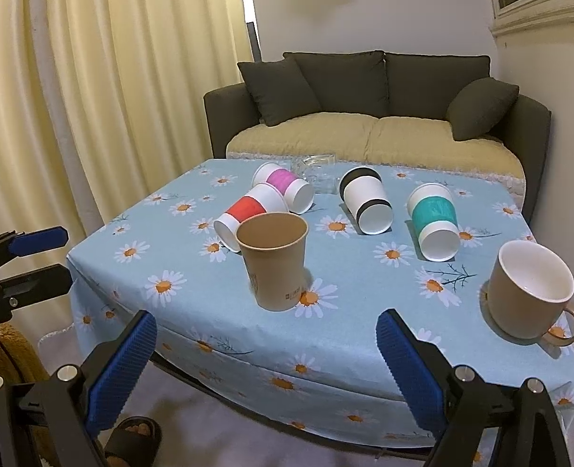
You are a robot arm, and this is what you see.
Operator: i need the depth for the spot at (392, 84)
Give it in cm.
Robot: 120.9 cm.
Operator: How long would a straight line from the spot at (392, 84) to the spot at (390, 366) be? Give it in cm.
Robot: 143.3 cm.
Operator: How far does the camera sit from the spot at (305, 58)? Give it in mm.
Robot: 1286 mm.
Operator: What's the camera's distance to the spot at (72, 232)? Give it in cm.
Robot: 79.1 cm.
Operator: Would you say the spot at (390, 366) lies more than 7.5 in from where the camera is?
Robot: No.
